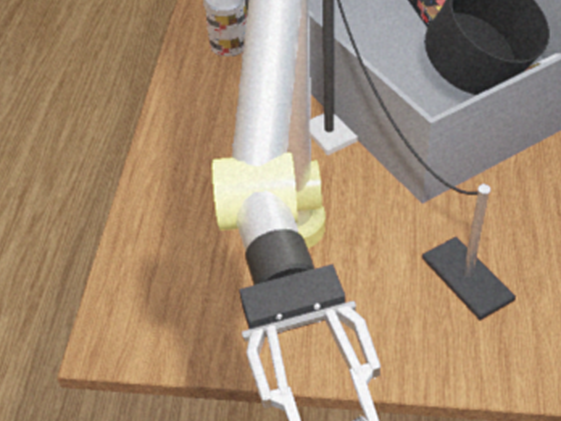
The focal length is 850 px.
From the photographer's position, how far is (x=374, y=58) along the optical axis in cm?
154.5

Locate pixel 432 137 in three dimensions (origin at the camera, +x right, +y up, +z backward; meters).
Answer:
(0.217, 0.103, -1.211)

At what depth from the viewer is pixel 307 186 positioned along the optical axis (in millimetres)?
1188

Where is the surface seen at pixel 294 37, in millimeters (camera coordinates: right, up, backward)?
(14, 171, -838)

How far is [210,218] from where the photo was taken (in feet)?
4.309

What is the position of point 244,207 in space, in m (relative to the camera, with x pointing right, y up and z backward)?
(-0.034, 0.003, -0.798)

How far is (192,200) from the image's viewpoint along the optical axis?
1.340m

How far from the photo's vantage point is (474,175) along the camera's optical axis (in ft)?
4.406

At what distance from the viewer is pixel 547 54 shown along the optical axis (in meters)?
1.509

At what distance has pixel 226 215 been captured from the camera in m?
0.807

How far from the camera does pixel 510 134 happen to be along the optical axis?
4.339 feet

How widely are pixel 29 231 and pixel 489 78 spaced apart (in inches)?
56.74

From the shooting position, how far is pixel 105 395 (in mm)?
1964

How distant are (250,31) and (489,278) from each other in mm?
554
